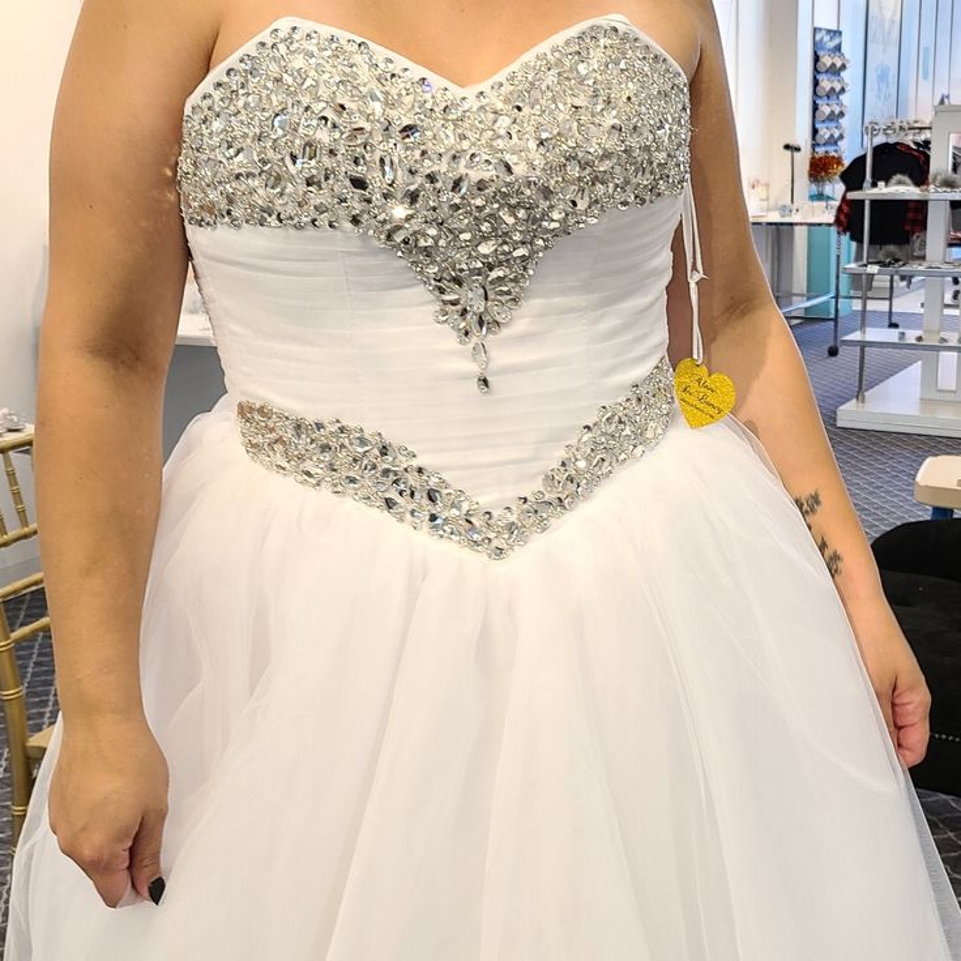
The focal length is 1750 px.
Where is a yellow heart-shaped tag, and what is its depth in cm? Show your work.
Position in the image: (703, 393)
Endpoints: (679, 363), (721, 417)
Size in pixels = sqrt((721 - 679)**2 + (417 - 363)**2) = 68 px
Real size ~ 5.0 cm
Distance from the camera = focal length * real size / size in pixels = 1750 * 5.0 / 68 = 128.7 cm
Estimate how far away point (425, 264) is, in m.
1.13
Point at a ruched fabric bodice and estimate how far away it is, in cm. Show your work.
Position in the image: (438, 238)
Endpoints: (187, 218), (669, 253)
Size in pixels = sqrt((669 - 187)**2 + (253 - 218)**2) = 483 px
Real size ~ 31.5 cm
Distance from the camera = focal length * real size / size in pixels = 1750 * 31.5 / 483 = 114.1 cm
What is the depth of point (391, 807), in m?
1.04
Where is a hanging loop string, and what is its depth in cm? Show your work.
Position in the image: (692, 265)
Endpoints: (688, 175), (699, 363)
Size in pixels = sqrt((699 - 688)**2 + (363 - 175)**2) = 188 px
Real size ~ 14.3 cm
Distance from the camera = focal length * real size / size in pixels = 1750 * 14.3 / 188 = 133.1 cm
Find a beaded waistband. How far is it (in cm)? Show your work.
Position in the image: (432, 492)
Endpoints: (256, 461), (660, 438)
Size in pixels = sqrt((660 - 256)**2 + (461 - 438)**2) = 405 px
Real size ~ 26.7 cm
Distance from the camera = focal length * real size / size in pixels = 1750 * 26.7 / 405 = 115.4 cm
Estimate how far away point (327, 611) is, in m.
1.10
